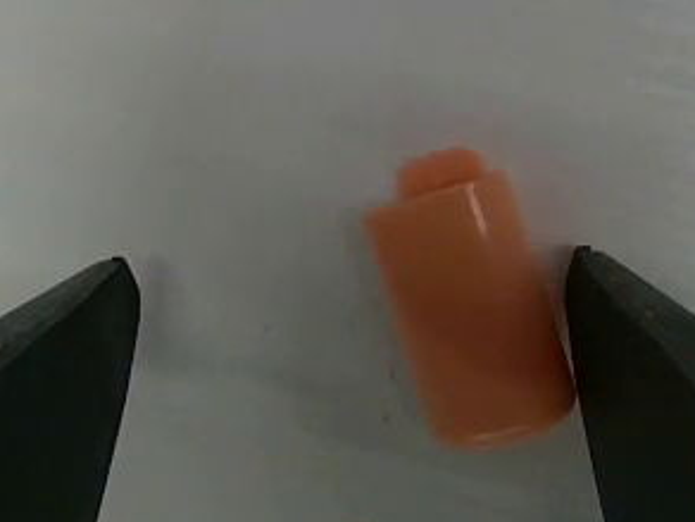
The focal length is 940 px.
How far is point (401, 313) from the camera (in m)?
0.15
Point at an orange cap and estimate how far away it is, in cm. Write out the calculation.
Location: (470, 303)
Edge pixels: (424, 159), (514, 440)
Size in pixels = √((514 - 424)² + (440 - 159)²) = 295 px
Actual size ≈ 4.6 cm
Distance = focal length · actual size / size in pixels = 940 · 4.6 / 295 = 14.7 cm
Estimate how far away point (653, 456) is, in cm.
10.6
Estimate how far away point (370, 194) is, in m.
0.16
